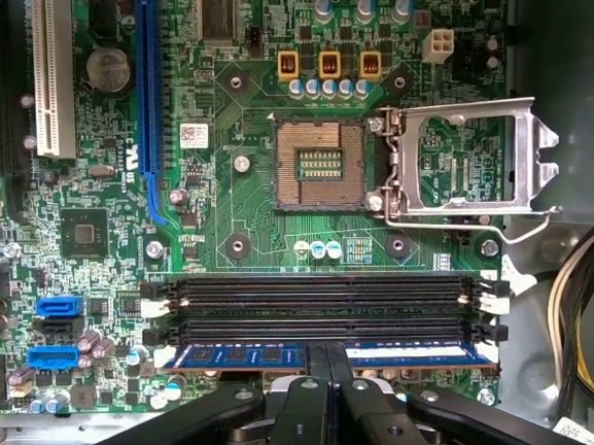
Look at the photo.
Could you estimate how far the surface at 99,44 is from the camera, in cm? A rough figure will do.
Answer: 18 cm
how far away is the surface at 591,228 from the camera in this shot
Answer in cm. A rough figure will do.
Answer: 18 cm
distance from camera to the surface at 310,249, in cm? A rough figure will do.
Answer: 19 cm
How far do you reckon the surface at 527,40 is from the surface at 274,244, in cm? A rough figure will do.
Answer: 15 cm
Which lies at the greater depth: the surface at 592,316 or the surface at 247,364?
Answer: The surface at 592,316
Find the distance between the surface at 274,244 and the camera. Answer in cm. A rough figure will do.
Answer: 19 cm
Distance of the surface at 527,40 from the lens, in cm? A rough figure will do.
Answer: 19 cm
